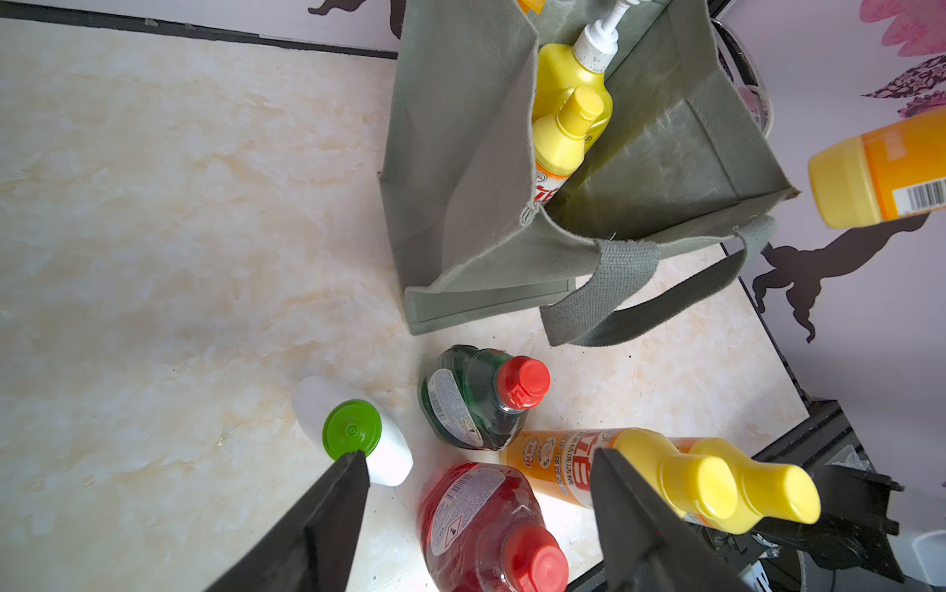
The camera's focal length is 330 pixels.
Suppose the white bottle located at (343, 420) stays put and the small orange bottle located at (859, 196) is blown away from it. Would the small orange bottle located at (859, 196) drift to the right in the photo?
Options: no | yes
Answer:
yes
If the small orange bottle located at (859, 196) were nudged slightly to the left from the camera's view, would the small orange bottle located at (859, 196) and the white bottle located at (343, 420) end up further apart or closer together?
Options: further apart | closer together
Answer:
closer together
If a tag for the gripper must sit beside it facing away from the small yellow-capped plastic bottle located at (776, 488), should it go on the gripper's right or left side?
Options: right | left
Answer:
left
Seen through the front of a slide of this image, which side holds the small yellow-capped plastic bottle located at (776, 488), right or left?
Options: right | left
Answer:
right
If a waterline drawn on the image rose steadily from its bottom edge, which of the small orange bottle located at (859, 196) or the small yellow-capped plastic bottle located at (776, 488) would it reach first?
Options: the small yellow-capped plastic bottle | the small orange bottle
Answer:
the small yellow-capped plastic bottle
